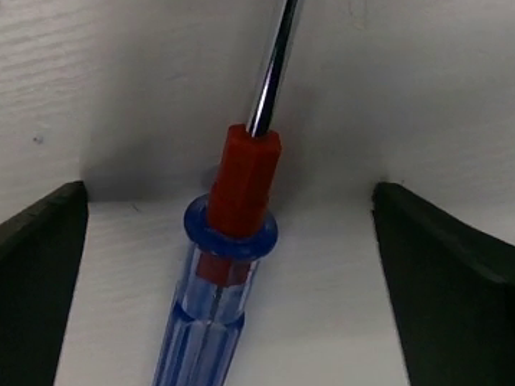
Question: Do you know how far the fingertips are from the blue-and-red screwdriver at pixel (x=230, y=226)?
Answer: 0.7 inches.

